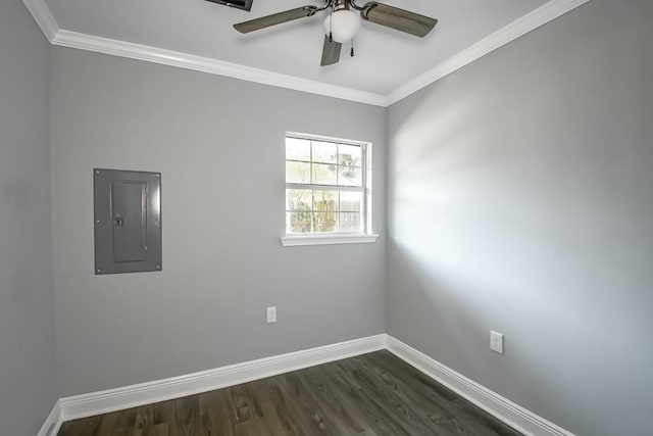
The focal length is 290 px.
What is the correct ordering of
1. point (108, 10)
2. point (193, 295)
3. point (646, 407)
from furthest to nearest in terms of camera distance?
point (193, 295) > point (108, 10) > point (646, 407)

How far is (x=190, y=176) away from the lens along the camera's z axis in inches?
87.9

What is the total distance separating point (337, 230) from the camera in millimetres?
2893

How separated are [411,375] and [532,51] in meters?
2.48

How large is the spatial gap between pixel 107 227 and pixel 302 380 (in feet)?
6.06

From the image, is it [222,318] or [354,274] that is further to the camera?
[354,274]

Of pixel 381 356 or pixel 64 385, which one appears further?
pixel 381 356

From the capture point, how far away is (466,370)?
2170 mm

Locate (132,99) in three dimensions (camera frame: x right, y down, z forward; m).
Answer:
(-1.37, -0.83, 2.07)

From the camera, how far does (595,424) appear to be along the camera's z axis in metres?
1.50

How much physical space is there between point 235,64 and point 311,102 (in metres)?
0.70

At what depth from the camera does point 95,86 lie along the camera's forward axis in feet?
6.50

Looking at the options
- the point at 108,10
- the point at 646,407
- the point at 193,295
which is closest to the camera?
the point at 646,407

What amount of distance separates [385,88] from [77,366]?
323 cm

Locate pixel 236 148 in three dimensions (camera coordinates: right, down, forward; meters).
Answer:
(-0.73, -0.56, 2.37)

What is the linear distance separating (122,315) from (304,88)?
2.26 metres

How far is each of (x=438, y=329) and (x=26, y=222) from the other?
279 cm

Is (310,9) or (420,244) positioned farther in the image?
(420,244)

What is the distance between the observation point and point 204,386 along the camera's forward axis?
225cm

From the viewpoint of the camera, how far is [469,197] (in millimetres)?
2164

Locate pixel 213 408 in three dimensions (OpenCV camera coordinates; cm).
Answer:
(-78, 131, 203)

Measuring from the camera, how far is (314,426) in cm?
187

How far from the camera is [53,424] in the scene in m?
1.79
